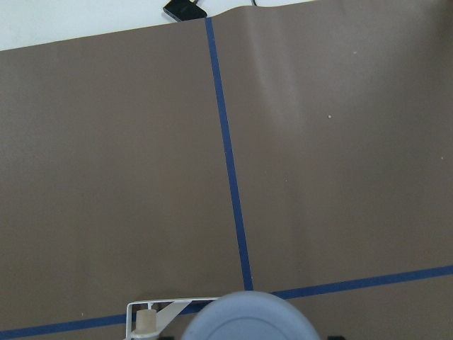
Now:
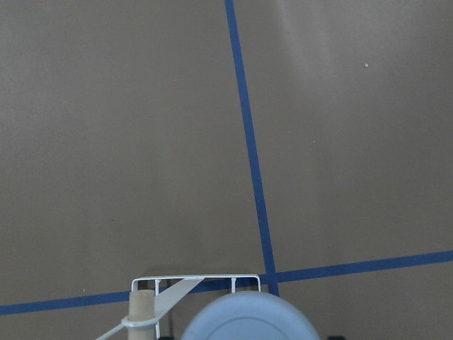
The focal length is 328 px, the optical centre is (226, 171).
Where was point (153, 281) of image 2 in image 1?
[146, 305]
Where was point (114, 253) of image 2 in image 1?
[110, 279]
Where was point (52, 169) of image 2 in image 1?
[54, 203]
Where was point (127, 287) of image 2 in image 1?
[122, 310]
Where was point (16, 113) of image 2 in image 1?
[23, 152]
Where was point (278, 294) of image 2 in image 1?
hidden
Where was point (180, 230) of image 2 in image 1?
[170, 258]
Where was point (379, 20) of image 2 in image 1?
[339, 79]
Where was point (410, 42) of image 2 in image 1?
[365, 98]
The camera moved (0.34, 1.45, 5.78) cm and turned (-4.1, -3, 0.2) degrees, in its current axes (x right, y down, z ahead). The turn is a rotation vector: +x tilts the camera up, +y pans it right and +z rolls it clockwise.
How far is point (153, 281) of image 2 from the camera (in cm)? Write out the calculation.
Match in image 1: (146, 305)
Lens distortion: small
Without the rotation = (146, 305) rotated by (4.1, 3, -0.2) degrees = (166, 277)
Disparity in x = 166 - 153 = 13 px
Pixels from centre = 166 - 226 = -60 px
Depth = (focal length · move right - pixels from centre · move ahead) / disparity = (328 · 0.34 - (-60) · 5.78) / 13 = (111.52 - (-346.8)) / 13 = 458.32 / 13 = 35.3 cm
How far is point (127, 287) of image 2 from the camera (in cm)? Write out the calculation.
Match in image 1: (122, 310)
Lens distortion: small
Without the rotation = (122, 310) rotated by (4.1, 3, -0.2) degrees = (144, 282)
Disparity in x = 144 - 127 = 17 px
Pixels from centre = 144 - 226 = -82 px
Depth = (focal length · move right - pixels from centre · move ahead) / disparity = (328 · 0.34 - (-82) · 5.78) / 17 = (111.52 - (-473.96)) / 17 = 585.48 / 17 = 34.4 cm
